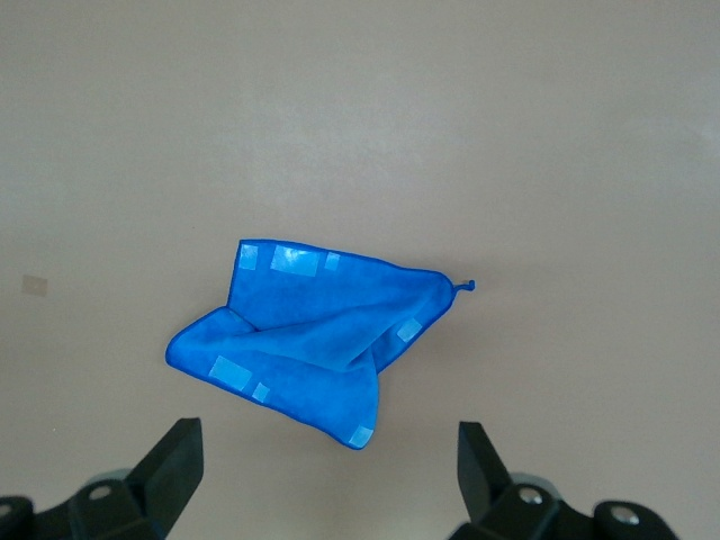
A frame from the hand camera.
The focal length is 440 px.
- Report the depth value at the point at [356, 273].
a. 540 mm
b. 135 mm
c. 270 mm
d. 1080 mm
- a.
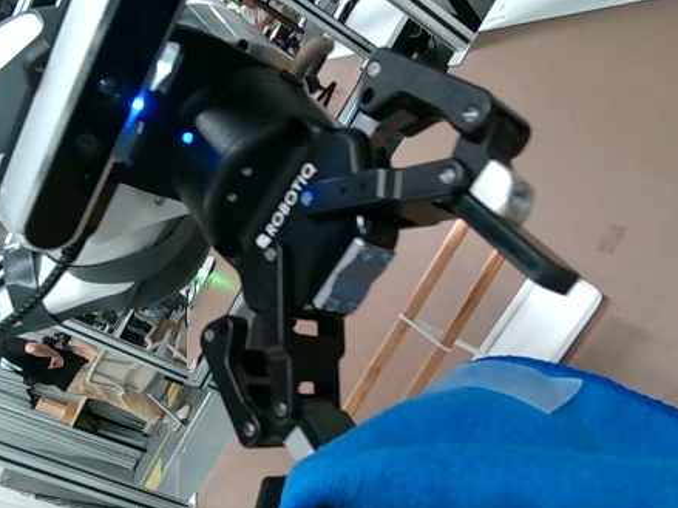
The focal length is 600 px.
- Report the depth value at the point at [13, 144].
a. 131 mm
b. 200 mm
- b.
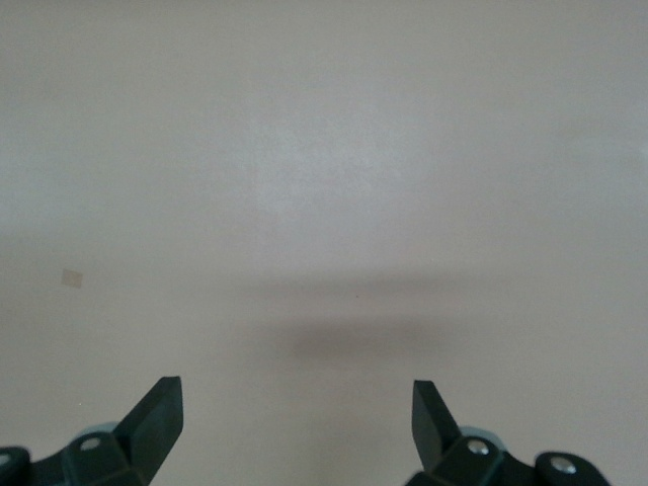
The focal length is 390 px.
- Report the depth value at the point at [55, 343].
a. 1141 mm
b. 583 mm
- b.
